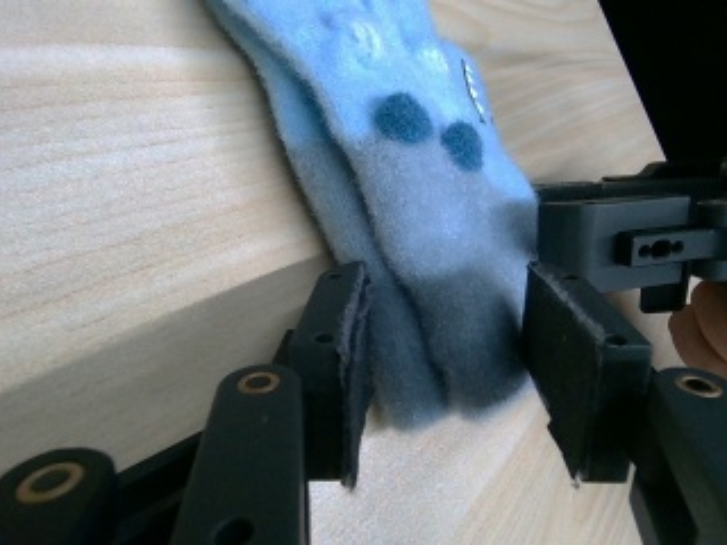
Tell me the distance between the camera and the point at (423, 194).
10.8 cm.
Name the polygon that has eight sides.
An octagon
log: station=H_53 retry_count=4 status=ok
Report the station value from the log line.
The station value is H_53.
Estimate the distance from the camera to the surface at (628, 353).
6.5 cm.
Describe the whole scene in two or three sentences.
A fuzzy light blue fabric item, with two darker blue round spots, lies on a pale wood-grain surface. Black gripper jaws are positioned on either side of its lower end. Another dark mechanical part and a bit of a person's fingers are visible at the right.
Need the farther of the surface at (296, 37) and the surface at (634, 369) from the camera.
The surface at (296, 37).
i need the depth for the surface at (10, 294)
7.5 cm.
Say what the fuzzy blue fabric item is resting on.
It is resting on a pale surface with a wood grain.
